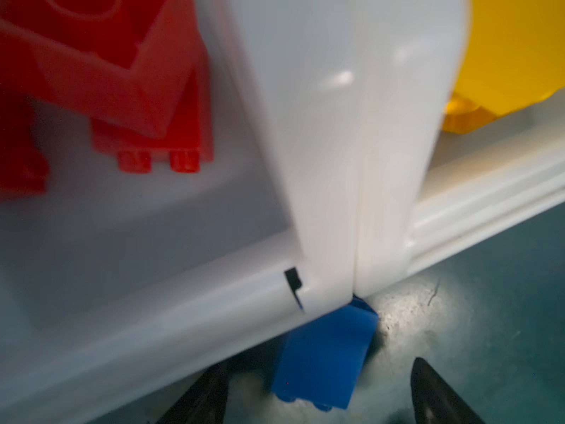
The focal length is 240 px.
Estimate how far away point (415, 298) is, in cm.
11.0
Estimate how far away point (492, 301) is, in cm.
11.6
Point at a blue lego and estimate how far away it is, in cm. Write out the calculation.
Position in the image: (323, 352)
Endpoints: (286, 337), (362, 364)
Size in the image = sqrt((362 - 286)^2 + (364 - 337)^2) = 81 px
Physical size ≈ 3.2 cm
Distance from the camera = focal length * physical size / size in the image = 240 * 3.2 / 81 = 9.5 cm
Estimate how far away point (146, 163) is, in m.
0.08
